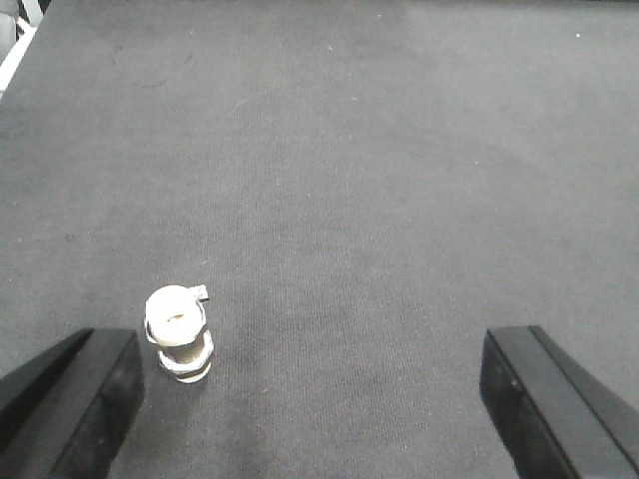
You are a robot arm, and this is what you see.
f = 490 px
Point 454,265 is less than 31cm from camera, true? No
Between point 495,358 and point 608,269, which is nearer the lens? Point 495,358
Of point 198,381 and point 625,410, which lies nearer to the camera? Point 625,410
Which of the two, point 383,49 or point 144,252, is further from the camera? Point 383,49
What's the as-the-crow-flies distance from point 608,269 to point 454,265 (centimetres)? 15cm
